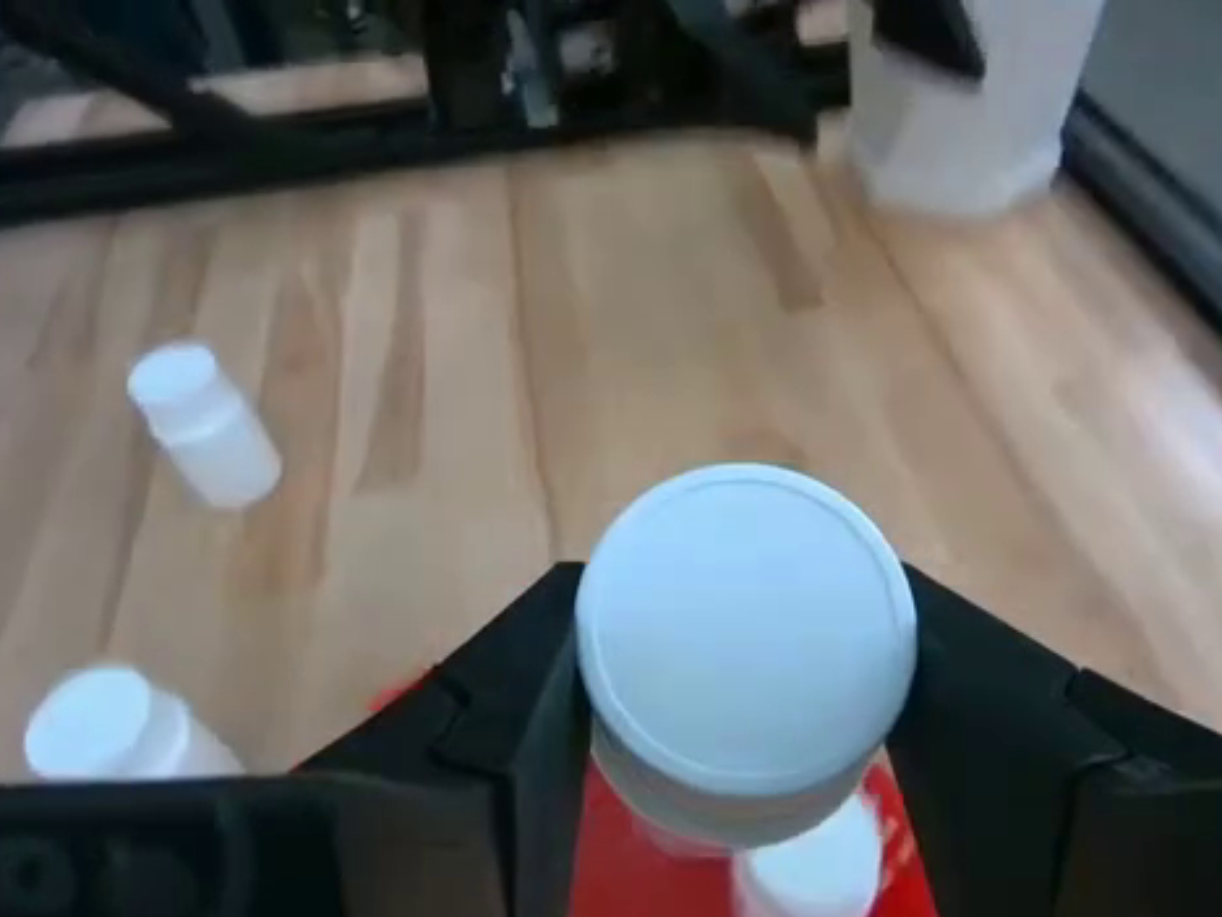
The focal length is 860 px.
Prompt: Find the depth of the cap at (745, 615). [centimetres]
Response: The cap at (745, 615) sits about 8.6 centimetres away.

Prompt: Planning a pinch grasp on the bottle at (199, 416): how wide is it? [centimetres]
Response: Around 3.8 centimetres across.

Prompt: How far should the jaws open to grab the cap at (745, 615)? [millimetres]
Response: 35 millimetres wide.

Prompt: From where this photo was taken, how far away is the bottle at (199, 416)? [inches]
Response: I'd estimate 13.9 inches.

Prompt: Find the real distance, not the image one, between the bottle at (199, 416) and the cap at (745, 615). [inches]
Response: My estimate is 13.3 inches.

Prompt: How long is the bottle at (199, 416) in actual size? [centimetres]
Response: 7.8 centimetres, roughly.

